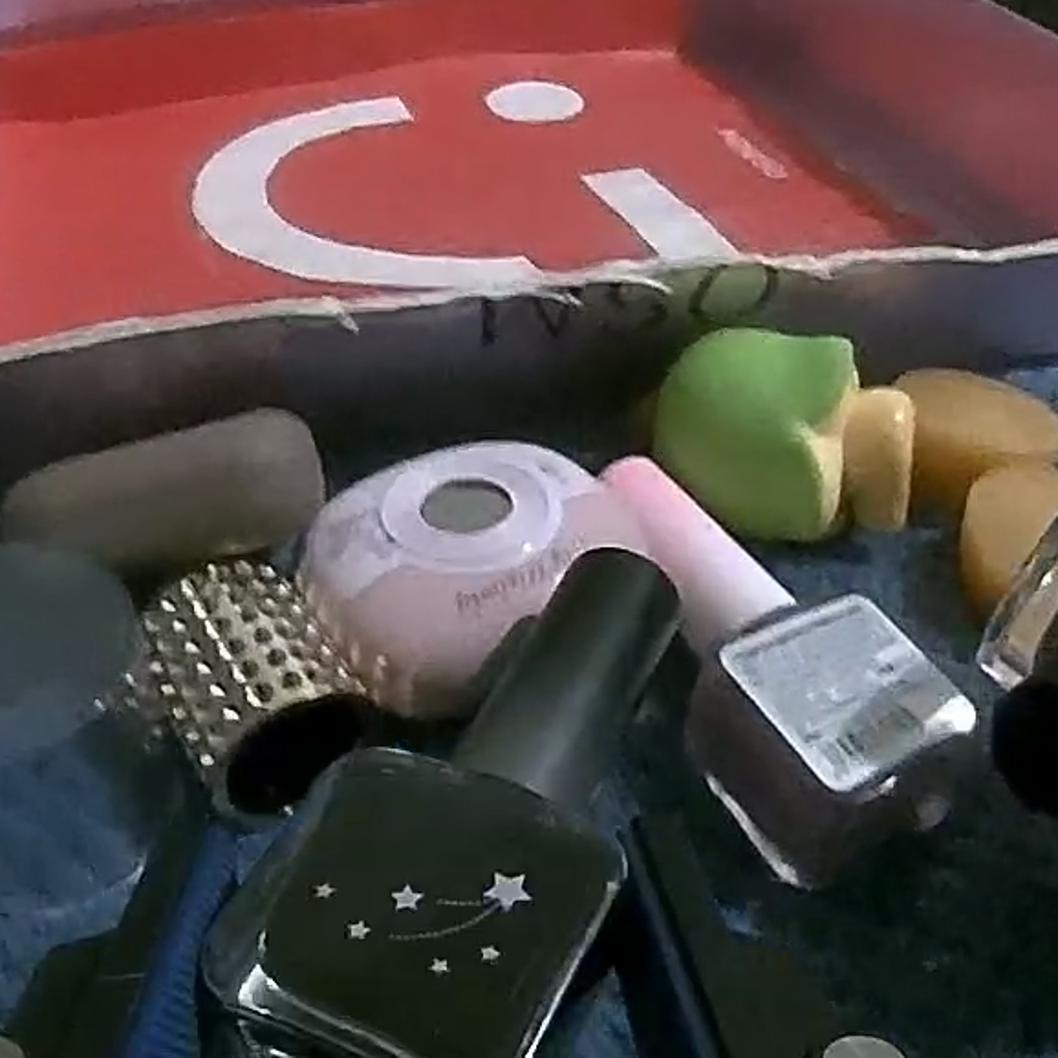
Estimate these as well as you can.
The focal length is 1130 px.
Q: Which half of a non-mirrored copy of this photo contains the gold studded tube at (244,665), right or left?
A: left
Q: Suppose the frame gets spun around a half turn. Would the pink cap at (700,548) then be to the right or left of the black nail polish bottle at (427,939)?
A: left
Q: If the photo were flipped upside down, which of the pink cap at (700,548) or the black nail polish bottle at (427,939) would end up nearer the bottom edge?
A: the pink cap
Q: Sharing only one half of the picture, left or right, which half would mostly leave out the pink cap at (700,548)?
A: left
